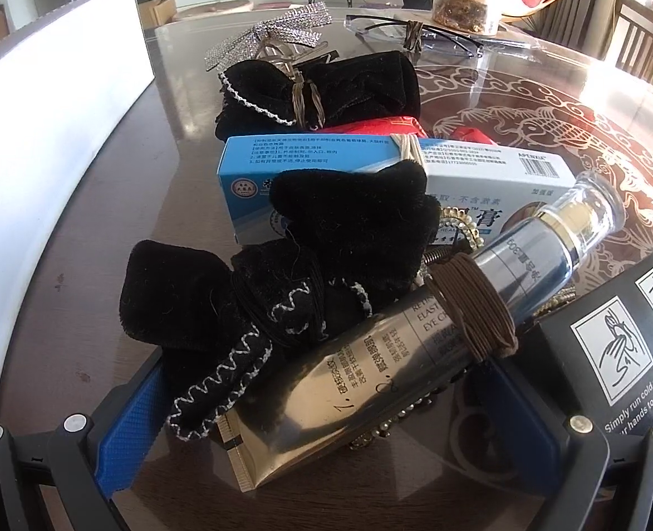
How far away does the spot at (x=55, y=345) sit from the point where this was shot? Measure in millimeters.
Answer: approx. 103 millimeters
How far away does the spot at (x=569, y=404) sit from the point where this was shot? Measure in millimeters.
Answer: approx. 55 millimeters
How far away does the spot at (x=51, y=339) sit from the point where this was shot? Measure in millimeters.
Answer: approx. 104 millimeters
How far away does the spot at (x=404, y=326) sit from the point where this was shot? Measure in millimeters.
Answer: approx. 70 millimeters
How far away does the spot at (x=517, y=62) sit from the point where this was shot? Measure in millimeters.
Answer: approx. 244 millimeters
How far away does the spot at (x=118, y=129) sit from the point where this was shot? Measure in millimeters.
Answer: approx. 182 millimeters
